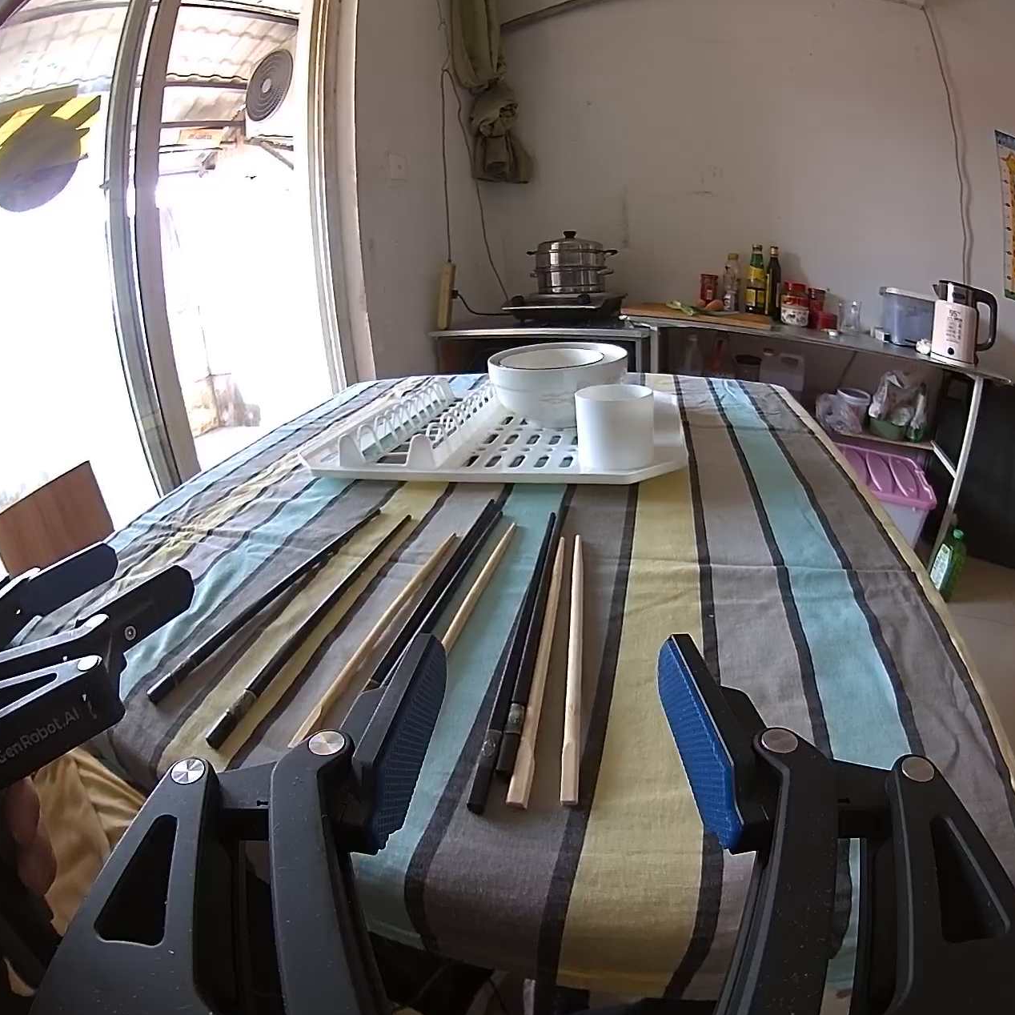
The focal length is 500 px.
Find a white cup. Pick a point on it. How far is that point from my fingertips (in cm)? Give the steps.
Where the fingertips would meet: pixel (551, 659), depth ≈ 12.9 cm
White cup: pixel (616, 427), depth ≈ 39.2 cm
Forward = object depth - fingertip depth = 39.2 - 12.9 = 26.3 cm
Right of the fingertips ≈ 5.5 cm
Down from the fingertips ≈ -11.4 cm
Distance = √(forward² + right² + down²) = √(26.3² + 5.5² + (-11.4)²) = 29.2 cm
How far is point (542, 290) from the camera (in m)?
1.52
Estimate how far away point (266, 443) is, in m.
0.59
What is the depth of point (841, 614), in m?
0.25
